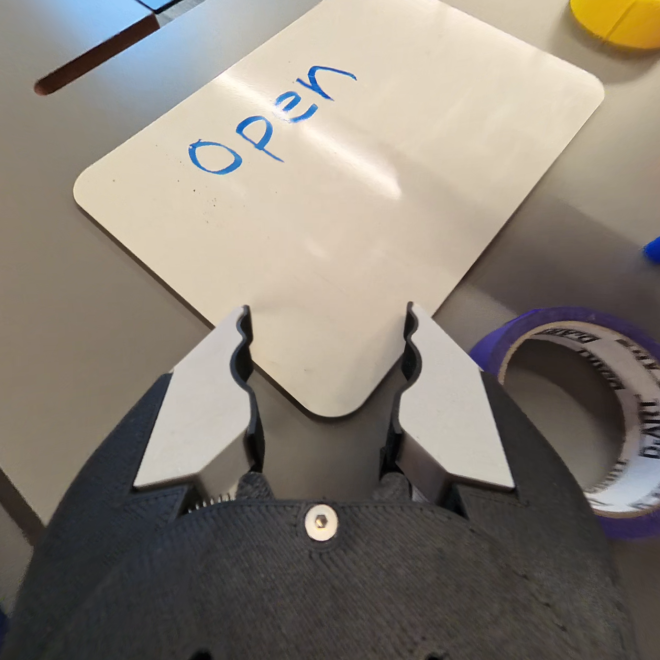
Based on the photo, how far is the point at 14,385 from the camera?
0.143m

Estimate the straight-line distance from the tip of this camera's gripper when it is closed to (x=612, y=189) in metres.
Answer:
0.206

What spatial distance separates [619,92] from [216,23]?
0.321m

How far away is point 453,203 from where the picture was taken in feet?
0.584

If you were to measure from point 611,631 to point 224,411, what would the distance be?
0.083m

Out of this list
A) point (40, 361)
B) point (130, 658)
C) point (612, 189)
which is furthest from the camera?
point (612, 189)

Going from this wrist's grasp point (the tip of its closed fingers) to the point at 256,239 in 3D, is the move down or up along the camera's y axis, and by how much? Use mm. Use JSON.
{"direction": "up", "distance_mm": 41}

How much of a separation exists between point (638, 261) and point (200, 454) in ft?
0.825

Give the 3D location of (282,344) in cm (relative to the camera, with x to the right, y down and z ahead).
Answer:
(-2.6, 0.8, 15.0)

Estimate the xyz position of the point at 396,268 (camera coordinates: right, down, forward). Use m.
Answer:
(0.040, -0.036, 0.164)

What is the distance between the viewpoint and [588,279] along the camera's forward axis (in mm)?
165

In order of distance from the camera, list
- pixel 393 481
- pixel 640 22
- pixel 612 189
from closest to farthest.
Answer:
pixel 393 481, pixel 612 189, pixel 640 22

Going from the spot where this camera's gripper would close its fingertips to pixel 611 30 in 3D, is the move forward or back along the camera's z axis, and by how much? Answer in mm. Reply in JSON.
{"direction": "forward", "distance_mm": 66}

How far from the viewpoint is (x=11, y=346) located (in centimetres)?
14.9

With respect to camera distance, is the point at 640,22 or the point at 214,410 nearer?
the point at 214,410

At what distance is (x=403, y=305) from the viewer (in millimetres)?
158

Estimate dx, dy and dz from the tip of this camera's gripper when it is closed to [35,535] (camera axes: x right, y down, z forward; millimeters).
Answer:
(-168, 132, 6)

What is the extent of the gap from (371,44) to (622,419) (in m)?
0.307

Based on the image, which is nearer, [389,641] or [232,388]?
[389,641]

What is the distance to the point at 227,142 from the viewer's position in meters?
0.191

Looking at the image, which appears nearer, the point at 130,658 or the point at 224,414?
the point at 130,658

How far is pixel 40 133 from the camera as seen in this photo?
0.631 ft

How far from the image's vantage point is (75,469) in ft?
0.434

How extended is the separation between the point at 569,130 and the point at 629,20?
0.112 m

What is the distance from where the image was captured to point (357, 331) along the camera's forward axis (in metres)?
0.153

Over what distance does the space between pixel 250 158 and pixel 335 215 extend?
2.86 inches

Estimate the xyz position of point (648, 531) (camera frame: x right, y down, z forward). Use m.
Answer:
(0.122, 0.077, 0.106)
